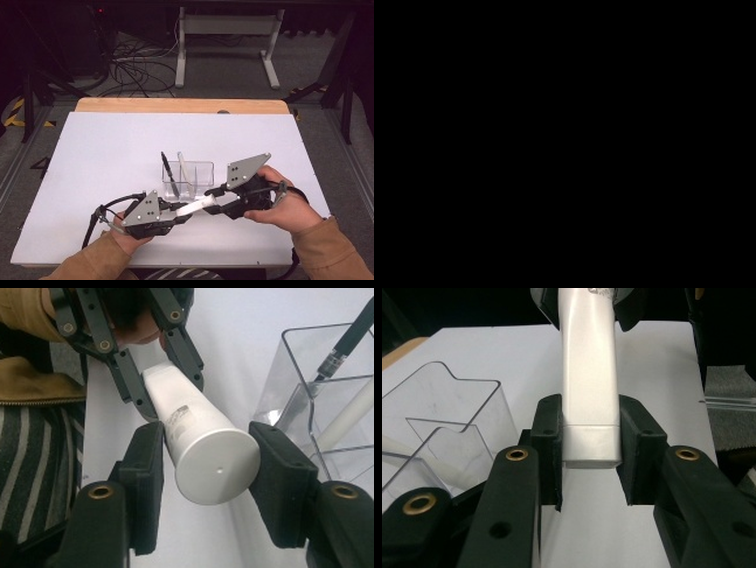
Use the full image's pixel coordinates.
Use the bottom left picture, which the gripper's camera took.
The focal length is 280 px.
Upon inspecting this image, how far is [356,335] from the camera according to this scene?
196 mm

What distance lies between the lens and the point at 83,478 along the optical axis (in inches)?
9.68

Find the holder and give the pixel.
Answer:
(356, 441)

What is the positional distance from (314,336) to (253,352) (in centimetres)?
12.5

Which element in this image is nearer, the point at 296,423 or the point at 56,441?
the point at 296,423

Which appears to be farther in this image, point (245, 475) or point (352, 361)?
point (352, 361)

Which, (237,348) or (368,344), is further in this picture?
(237,348)

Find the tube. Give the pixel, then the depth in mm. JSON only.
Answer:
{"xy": [187, 423], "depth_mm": 90}

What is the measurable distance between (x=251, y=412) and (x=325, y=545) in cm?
22.5

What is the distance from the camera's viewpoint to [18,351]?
375mm

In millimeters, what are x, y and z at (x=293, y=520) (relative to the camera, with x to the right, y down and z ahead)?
(28, 24, 75)

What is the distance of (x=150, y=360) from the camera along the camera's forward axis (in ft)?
1.05

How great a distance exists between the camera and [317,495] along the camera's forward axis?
0.07m

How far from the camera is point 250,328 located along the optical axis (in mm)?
347

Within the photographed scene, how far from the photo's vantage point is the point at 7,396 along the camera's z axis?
0.856 ft

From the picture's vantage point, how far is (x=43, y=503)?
0.831 ft

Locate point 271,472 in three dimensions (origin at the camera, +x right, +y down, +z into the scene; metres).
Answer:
(0.023, 0.012, 0.079)

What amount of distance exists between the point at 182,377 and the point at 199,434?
0.216 ft

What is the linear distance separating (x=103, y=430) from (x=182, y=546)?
0.426 ft
